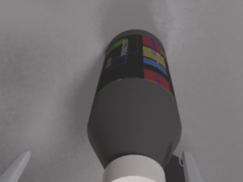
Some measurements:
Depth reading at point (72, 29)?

By my estimate, point (72, 29) is 26.5 centimetres from the camera.

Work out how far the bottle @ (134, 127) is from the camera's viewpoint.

The distance from the camera to the bottle @ (134, 127) is 14.9 centimetres.

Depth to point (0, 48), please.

From the viewpoint of this photo, point (0, 48) is 27.7 centimetres away.

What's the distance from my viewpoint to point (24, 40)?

From the lens, point (24, 40) is about 27.2 centimetres away.

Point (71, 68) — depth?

The camera sees point (71, 68) at a depth of 28.4 centimetres.

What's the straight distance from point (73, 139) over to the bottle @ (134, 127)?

Straight-line distance, point (73, 139) to the bottle @ (134, 127): 18.8 centimetres.

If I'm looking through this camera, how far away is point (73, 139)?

In camera coordinates, point (73, 139) has a depth of 32.4 centimetres.

